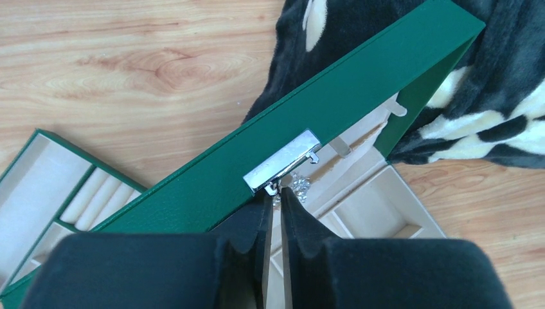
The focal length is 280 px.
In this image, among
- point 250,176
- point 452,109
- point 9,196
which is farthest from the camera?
point 9,196

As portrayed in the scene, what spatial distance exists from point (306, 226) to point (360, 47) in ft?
0.301

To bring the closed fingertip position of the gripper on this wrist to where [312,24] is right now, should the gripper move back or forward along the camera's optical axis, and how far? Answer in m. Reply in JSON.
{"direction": "forward", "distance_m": 0.100}

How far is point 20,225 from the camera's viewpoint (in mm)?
292

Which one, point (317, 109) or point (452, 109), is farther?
point (452, 109)

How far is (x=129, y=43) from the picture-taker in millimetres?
325

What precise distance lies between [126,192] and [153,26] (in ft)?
0.653

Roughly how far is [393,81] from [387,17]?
10.0 cm

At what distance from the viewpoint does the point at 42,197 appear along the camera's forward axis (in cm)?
29.7

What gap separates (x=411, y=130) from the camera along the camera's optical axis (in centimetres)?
24.4

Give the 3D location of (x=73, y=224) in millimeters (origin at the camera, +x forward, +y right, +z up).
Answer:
(297, -221, -73)

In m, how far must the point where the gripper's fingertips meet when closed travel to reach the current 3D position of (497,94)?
0.177

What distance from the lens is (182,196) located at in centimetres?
11.5

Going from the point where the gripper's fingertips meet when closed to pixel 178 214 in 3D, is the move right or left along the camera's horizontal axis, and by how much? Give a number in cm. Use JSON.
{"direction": "left", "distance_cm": 4.0}

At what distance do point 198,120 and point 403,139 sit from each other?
0.726ft

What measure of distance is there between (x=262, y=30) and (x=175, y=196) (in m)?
0.288

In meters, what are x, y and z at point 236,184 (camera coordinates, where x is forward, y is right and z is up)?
(0.116, -0.017, -0.011)

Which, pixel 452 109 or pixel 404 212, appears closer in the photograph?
pixel 452 109

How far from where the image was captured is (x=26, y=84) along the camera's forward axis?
0.308 m

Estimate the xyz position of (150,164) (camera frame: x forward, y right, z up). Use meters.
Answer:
(0.314, -0.145, -0.008)

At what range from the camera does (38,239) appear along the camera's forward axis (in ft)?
0.936

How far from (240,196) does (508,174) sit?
0.402 meters

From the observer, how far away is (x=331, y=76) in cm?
12.9

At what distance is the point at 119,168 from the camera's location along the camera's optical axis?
31.0 cm

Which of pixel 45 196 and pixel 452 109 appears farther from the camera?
pixel 45 196

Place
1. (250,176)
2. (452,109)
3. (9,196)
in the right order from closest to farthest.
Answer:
(250,176)
(452,109)
(9,196)

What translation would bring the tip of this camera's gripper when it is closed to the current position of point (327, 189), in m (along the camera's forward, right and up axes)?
(0.123, 0.050, -0.013)
